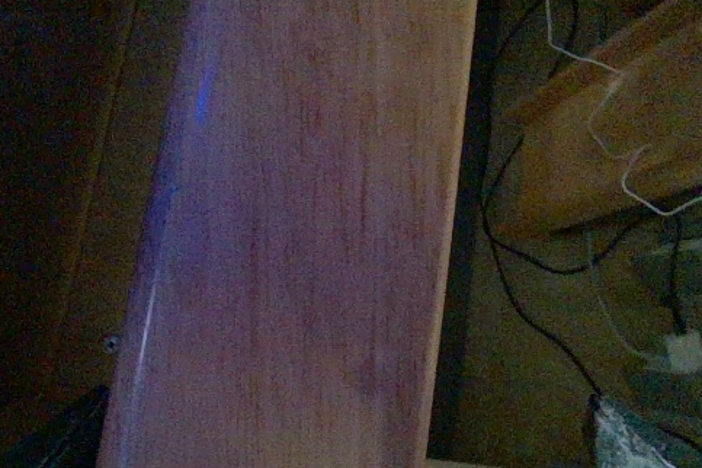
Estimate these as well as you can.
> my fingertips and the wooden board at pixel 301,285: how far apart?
The wooden board at pixel 301,285 is 1.3 inches away.
